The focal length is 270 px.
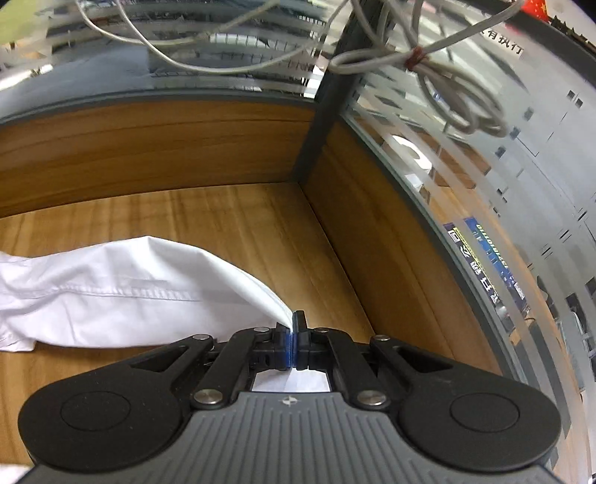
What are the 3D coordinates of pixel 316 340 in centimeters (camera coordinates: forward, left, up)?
(9.5, -1.1, -3.2)

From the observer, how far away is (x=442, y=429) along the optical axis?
0.04 meters

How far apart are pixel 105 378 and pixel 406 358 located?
0.08m

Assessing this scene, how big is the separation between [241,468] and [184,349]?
4.9 centimetres

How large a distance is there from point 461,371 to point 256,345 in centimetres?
6.4

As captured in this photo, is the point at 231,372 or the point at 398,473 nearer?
the point at 398,473

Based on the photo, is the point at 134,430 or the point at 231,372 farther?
the point at 231,372

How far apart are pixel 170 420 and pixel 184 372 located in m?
0.02

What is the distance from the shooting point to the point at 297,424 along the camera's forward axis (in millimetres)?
46

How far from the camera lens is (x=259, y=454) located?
0.123 feet

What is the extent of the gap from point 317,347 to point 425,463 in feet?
0.20

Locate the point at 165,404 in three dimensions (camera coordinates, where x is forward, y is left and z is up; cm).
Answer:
(4.7, 2.5, -3.2)

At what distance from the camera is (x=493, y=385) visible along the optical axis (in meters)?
0.05

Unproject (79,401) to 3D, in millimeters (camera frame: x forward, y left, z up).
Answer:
(41, 45, -33)

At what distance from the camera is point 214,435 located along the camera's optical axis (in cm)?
4.1

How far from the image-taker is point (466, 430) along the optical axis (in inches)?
1.42

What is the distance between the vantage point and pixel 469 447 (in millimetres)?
32

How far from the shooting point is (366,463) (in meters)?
0.03

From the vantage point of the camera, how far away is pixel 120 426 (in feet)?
0.12

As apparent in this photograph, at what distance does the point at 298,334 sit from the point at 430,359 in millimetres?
49
